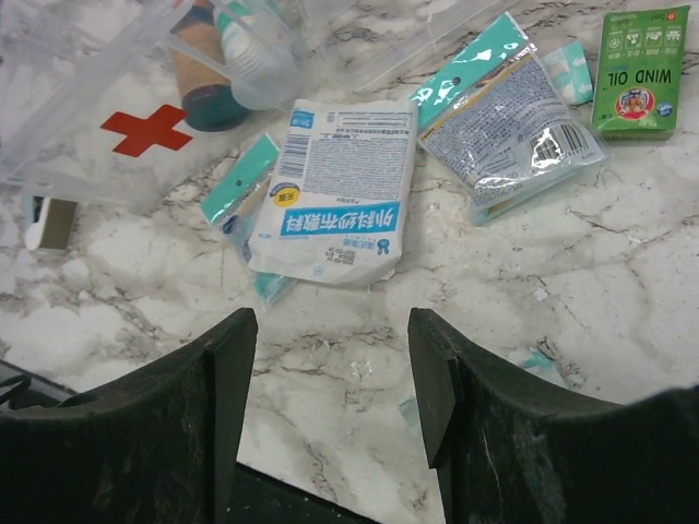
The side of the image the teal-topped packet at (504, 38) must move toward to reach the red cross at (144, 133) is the left.
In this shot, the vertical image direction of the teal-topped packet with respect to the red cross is up.
